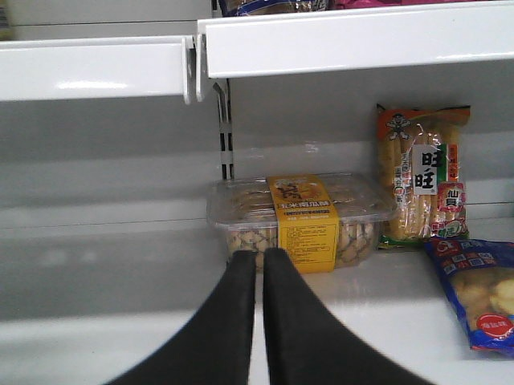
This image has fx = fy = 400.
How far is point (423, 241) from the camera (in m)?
0.55
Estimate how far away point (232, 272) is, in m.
0.10
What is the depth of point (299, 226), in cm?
46.9
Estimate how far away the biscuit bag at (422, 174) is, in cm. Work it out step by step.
Real span ≈ 18.0 cm
Edges: (422, 239), (423, 111)
Span in pixels = √((423 - 422)² + (239 - 111)²) = 128 px
Depth = focal length · real span / span in pixels = 400 · 18.0 / 128 = 56.2 cm
